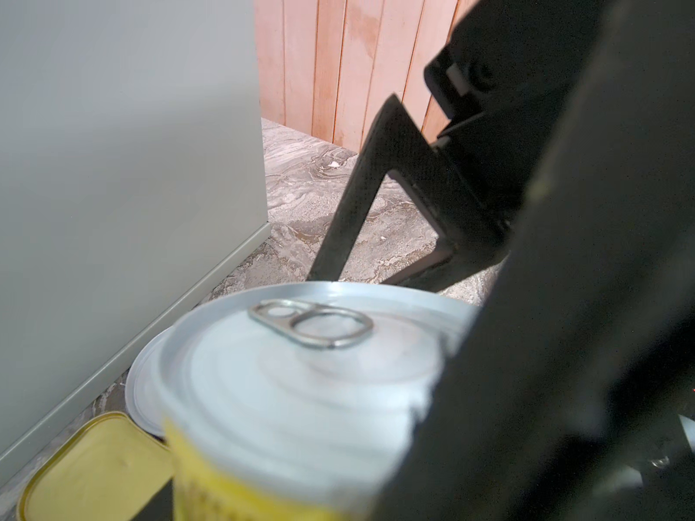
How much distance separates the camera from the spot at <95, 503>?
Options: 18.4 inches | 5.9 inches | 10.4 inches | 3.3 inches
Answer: 5.9 inches
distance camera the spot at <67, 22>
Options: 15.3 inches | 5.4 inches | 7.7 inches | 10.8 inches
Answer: 5.4 inches
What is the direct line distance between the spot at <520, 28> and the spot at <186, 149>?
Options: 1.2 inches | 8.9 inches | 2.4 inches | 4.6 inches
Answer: 8.9 inches
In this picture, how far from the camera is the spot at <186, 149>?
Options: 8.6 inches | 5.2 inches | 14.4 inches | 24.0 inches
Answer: 8.6 inches
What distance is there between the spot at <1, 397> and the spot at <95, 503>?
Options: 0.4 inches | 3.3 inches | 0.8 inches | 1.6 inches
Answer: 3.3 inches
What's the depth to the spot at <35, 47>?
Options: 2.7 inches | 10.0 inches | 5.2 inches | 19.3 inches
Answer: 5.2 inches
